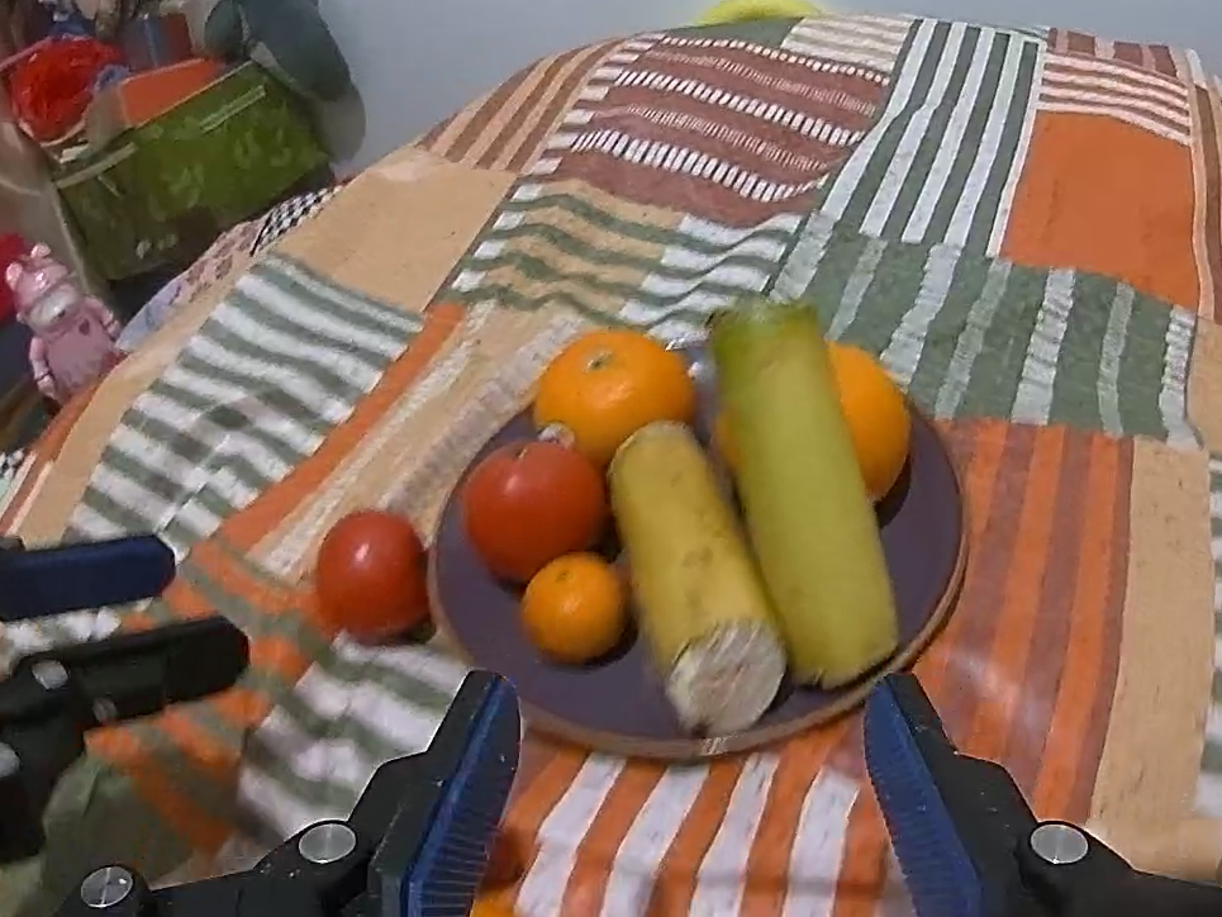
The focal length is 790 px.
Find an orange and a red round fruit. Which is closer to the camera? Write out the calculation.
Orange: pixel (607, 386), depth ≈ 28.3 cm
Red round fruit: pixel (367, 562), depth ≈ 25.2 cm
Comparison: 25.2 < 28.3
Closer: red round fruit
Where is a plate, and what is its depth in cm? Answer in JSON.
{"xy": [607, 706], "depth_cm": 23.2}
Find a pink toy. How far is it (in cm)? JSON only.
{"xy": [72, 351], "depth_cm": 74.2}
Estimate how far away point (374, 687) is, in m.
0.249
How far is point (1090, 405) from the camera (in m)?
0.319
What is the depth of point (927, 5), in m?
1.006
